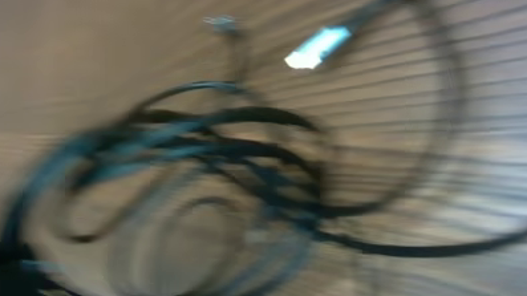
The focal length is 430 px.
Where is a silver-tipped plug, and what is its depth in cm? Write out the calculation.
Position in the image: (309, 55)
Edge pixels: (293, 68), (344, 27)
Size in pixels = sqrt((344 - 293)^2 + (68 - 27)^2) = 65 px
Real size: about 3.9 cm
Depth = focal length * real size / size in pixels = 430 * 3.9 / 65 = 25.8 cm
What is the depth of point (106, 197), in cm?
44.1
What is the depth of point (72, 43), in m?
0.509
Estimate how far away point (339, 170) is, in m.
0.254
